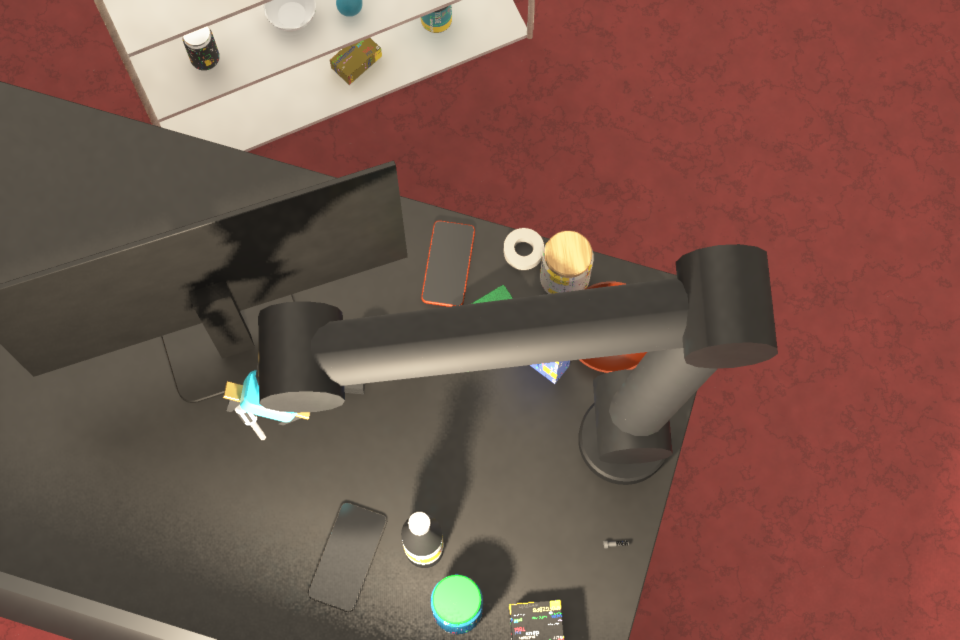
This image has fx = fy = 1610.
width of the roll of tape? 0.2 feet
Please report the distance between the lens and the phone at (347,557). 8.2 feet
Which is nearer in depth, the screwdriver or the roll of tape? the screwdriver
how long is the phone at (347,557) 0.5 feet
